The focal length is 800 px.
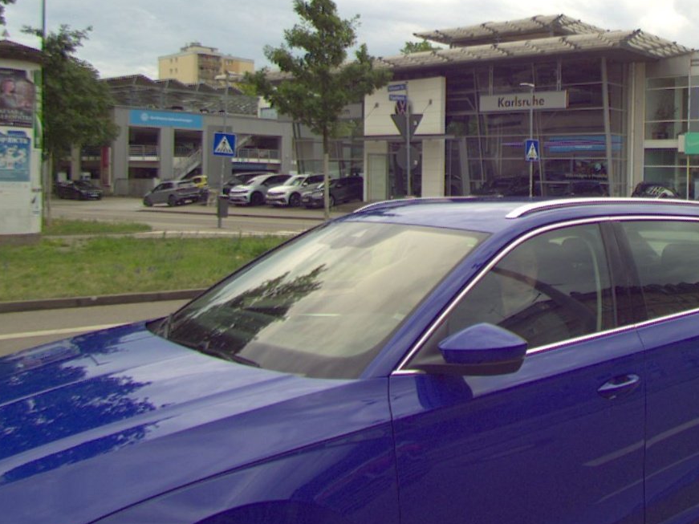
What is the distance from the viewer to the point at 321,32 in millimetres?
16717

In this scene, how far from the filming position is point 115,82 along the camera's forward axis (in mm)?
74277

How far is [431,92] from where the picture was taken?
3887 centimetres

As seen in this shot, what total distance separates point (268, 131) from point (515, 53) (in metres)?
47.6

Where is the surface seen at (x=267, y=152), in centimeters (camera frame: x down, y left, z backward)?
(-1047, 779, -7997)

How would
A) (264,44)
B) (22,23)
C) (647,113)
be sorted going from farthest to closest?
1. (647,113)
2. (22,23)
3. (264,44)

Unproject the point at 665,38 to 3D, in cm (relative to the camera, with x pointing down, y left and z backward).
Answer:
(-868, -1289, -3045)

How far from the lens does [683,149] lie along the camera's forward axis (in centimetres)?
3452

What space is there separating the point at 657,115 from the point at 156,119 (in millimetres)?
47510

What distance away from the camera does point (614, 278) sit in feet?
13.5

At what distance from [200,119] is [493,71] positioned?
3844cm

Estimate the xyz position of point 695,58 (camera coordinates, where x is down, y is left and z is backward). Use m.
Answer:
(-8.52, -15.22, -32.77)

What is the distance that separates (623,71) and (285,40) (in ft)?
76.3

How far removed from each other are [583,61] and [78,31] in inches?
936

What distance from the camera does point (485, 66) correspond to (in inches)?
1498

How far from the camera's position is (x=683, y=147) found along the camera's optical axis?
3320 cm

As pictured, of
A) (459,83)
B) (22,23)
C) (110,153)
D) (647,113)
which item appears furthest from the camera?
(110,153)

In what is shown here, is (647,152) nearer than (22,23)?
No

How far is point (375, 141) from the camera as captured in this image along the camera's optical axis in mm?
41817

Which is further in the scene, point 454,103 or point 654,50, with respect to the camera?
point 454,103

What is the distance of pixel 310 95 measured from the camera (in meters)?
17.0

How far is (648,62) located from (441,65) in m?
9.98

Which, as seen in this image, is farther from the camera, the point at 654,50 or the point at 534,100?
the point at 534,100
